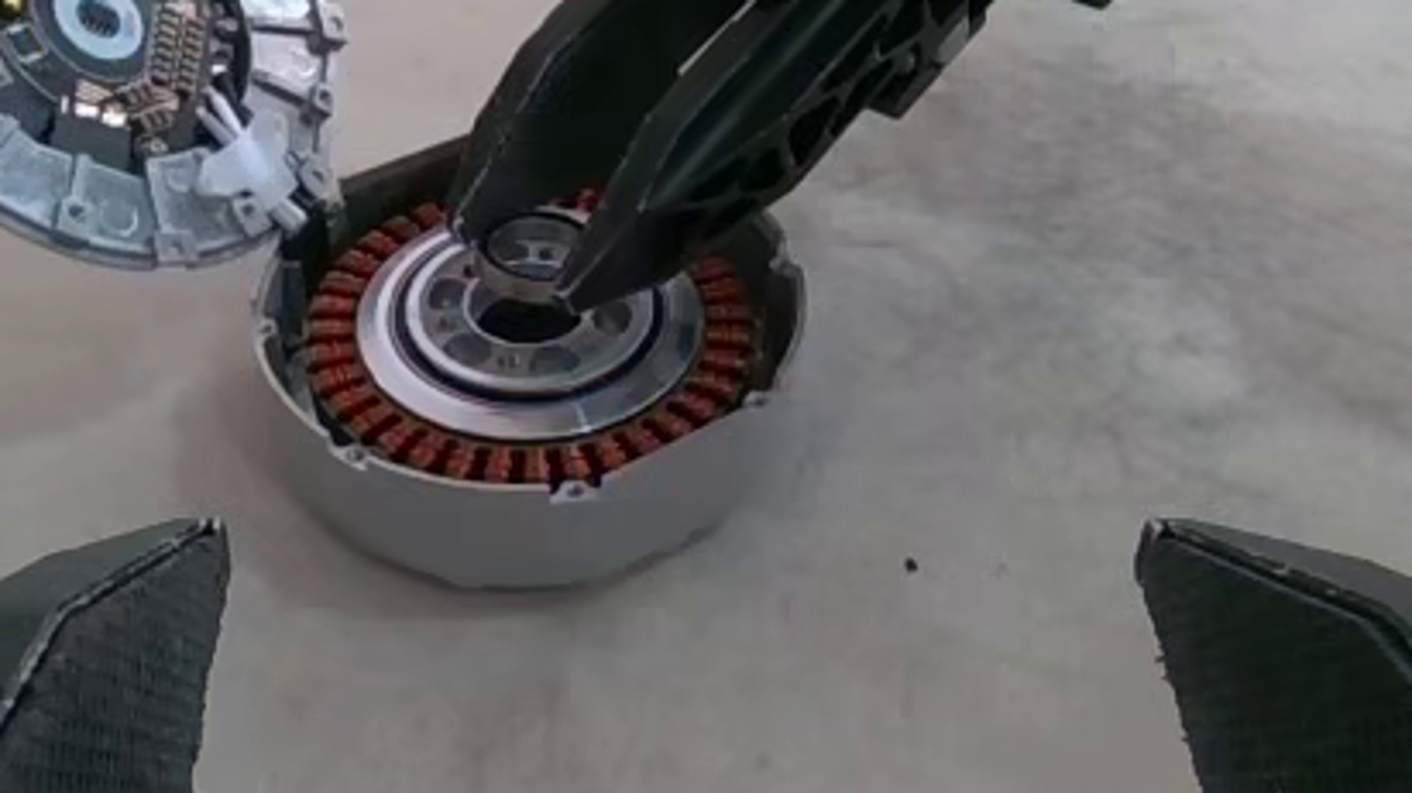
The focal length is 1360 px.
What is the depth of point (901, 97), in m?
0.228
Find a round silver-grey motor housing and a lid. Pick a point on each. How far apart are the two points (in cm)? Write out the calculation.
Round silver-grey motor housing: at (468, 530), depth ≈ 20.8 cm
Lid: at (70, 5), depth ≈ 22.3 cm
Offset across the image ≈ 11.0 cm
Depth offset = 22.3 - 20.8 = 1.5 cm
Distance = √(offset across the image² + depth offset²) = √(11.0² + 1.5²) = 11.1 cm
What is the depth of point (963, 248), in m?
0.280
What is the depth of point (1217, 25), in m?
0.340
